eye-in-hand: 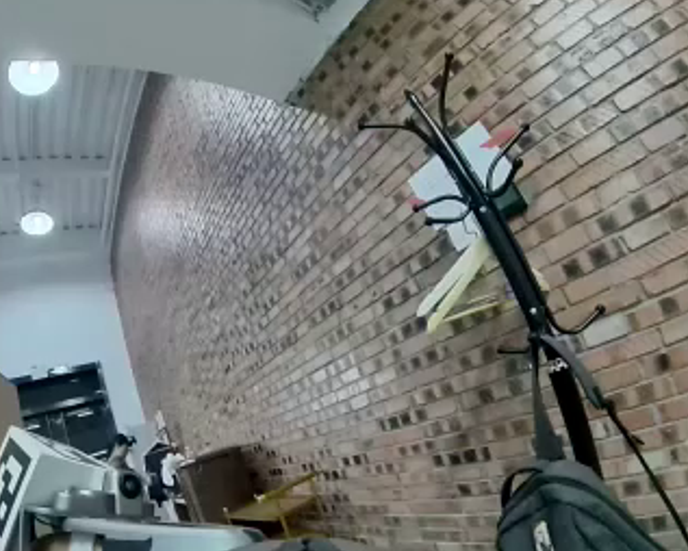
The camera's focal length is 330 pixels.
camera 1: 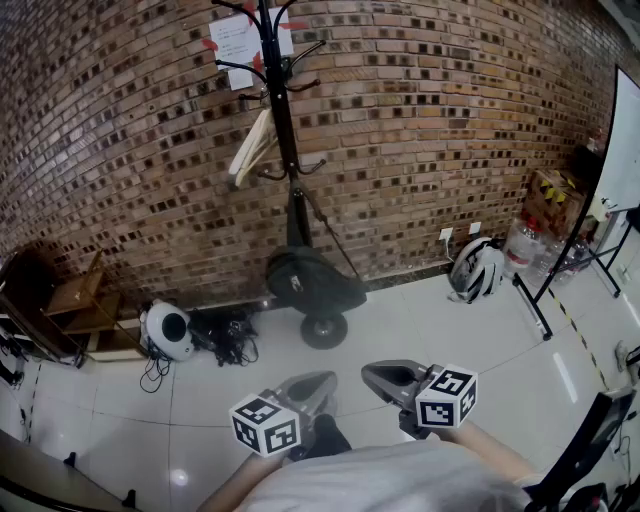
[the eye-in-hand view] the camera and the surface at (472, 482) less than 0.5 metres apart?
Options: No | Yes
No
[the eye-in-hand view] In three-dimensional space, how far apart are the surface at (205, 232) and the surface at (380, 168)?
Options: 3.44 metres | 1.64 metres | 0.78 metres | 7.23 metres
1.64 metres
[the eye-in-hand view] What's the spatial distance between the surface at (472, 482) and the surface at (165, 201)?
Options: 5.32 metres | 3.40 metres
3.40 metres
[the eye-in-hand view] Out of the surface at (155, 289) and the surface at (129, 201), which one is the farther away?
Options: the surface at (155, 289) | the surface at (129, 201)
the surface at (129, 201)
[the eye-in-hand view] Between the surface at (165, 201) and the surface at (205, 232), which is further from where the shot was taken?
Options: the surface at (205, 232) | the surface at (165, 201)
the surface at (165, 201)
